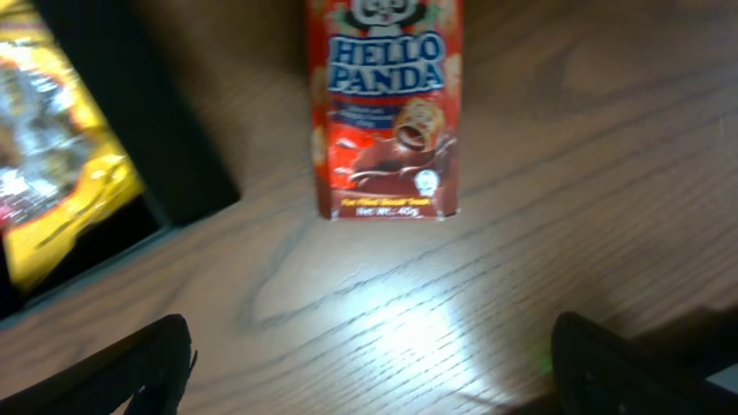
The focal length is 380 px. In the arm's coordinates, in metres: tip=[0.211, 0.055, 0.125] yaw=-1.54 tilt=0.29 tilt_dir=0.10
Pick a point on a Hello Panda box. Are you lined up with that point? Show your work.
Hello Panda box: pixel (385, 42)
Spot straight below the gripper: (371, 231)
Error right in the image ≈ 0.007 m
Error up in the image ≈ 0.098 m
Image right, in the arm's axes = (cos(yaw), sin(yaw)) = (cos(-1.54), sin(-1.54)) = (0.031, -1.000)
Image up, in the arm's axes = (-sin(yaw), cos(yaw)) = (1.000, 0.031)
Move = error right × image right + error up × image up = 0.007 × (0.031, -1.000) + 0.098 × (1.000, 0.031) = (0.098, -0.004) m
New position = tip + move = (0.211, 0.055) + (0.098, -0.004) = (0.309, 0.051) m
Length of the move = √(0.098² + (-0.004)²) = 0.098 m
Lined up (within 0.02 m)? 0.098 ≥ 0.02, so no
